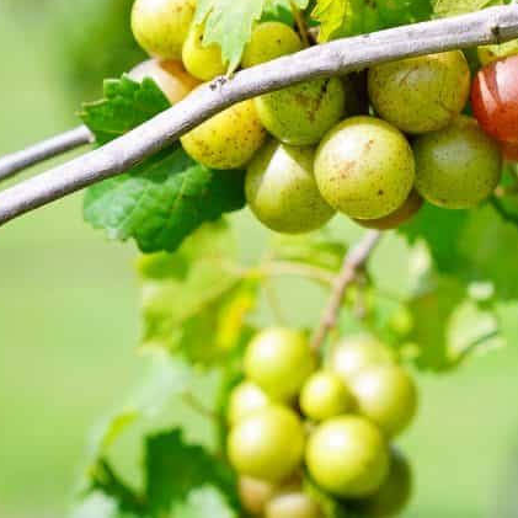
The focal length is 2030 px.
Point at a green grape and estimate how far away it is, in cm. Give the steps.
Position in the image: (420, 91)
Opposite edges: (370, 100), (468, 81)
Size in the image = sqrt((468 - 370)**2 + (100 - 81)**2) = 100 px
Actual size ~ 2.4 cm
Distance = focal length * actual size / size in the image = 2030 * 2.4 / 100 = 48.7 cm
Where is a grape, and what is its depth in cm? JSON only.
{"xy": [516, 103], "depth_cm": 48.2}
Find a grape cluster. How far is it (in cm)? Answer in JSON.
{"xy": [423, 126], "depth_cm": 49.0}
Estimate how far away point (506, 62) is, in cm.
48.6
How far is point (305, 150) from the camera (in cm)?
50.1
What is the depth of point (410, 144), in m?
0.498
